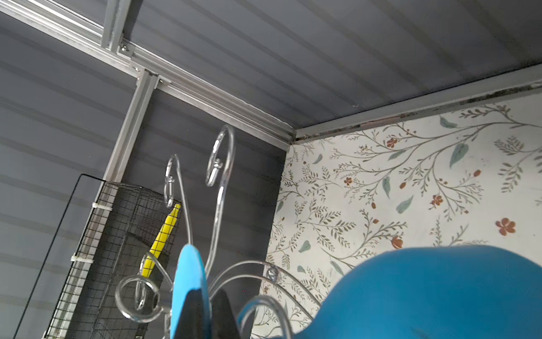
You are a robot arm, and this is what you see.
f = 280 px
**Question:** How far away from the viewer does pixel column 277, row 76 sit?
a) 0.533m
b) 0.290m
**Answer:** a) 0.533m

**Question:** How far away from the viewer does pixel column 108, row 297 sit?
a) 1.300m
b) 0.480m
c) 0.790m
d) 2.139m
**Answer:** b) 0.480m

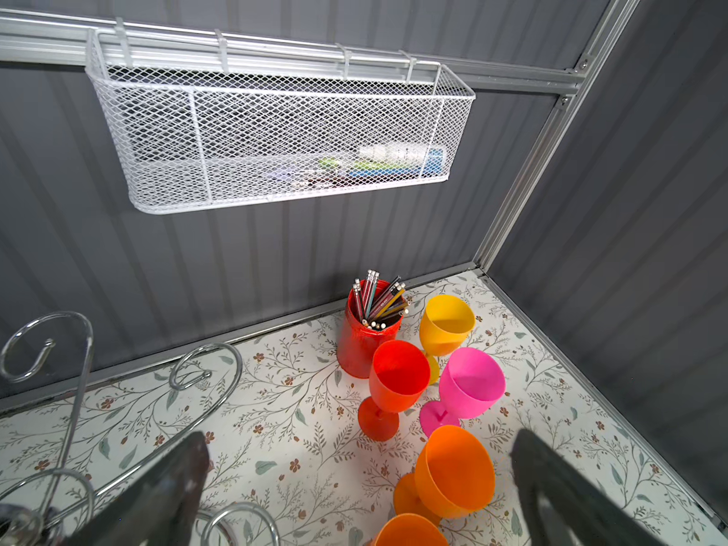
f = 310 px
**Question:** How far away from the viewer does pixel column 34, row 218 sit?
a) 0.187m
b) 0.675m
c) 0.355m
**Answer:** c) 0.355m

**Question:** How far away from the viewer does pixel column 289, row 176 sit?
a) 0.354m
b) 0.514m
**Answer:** a) 0.354m

